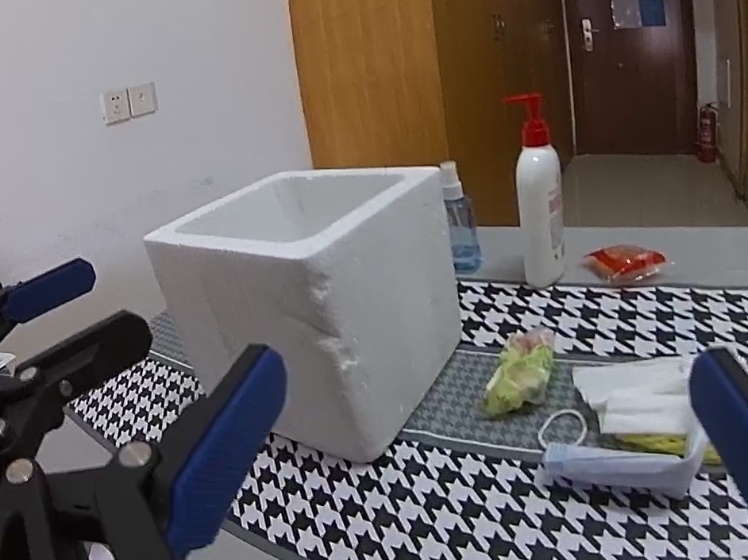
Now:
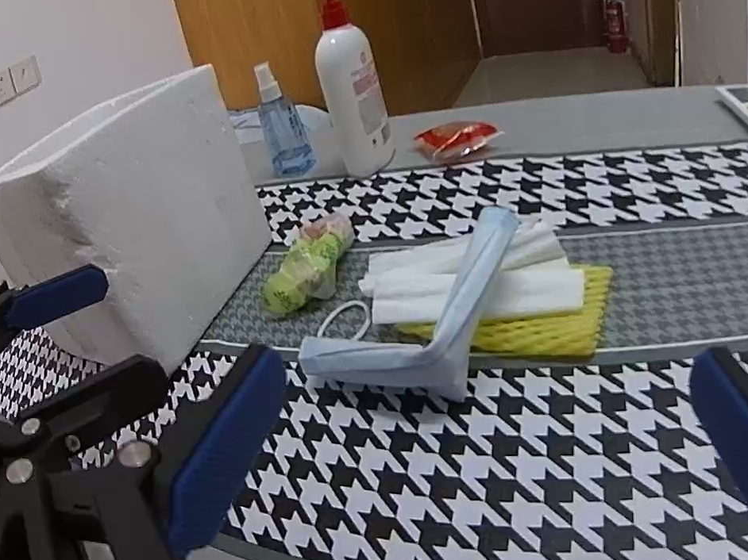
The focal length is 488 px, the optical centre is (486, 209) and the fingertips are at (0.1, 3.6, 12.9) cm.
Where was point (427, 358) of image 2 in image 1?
[683, 467]
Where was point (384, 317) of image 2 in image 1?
[612, 428]
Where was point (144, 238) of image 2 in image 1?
[378, 333]
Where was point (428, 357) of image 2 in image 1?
[684, 466]
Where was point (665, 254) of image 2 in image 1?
out of view
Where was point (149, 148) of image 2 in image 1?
[391, 247]
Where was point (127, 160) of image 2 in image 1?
[376, 257]
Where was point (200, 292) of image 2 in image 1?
[411, 385]
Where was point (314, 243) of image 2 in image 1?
[531, 353]
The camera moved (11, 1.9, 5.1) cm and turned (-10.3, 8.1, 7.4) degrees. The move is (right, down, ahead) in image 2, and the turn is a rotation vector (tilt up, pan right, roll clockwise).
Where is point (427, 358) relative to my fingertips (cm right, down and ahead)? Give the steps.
Same point in image 1: (683, 467)
Lens distortion: too large to triangulate
Depth by eye ≈ 19.8 cm
Right of the camera ≈ -2.5 cm
Down from the camera ≈ 6.3 cm
Offset = (right, down, depth) − fingertips = (-2.5, 6.3, 19.8) − (0.1, 3.6, 12.9) = (-2.6, 2.7, 6.9) cm
Between the fingers? no
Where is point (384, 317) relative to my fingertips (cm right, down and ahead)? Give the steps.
Same point in image 1: (612, 428)
Lens distortion: too large to triangulate
Depth by eye ≈ 26.1 cm
Right of the camera ≈ -5.6 cm
Down from the camera ≈ 6.0 cm
Offset = (right, down, depth) − fingertips = (-5.6, 6.0, 26.1) − (0.1, 3.6, 12.9) = (-5.7, 2.4, 13.2) cm
Between the fingers? no
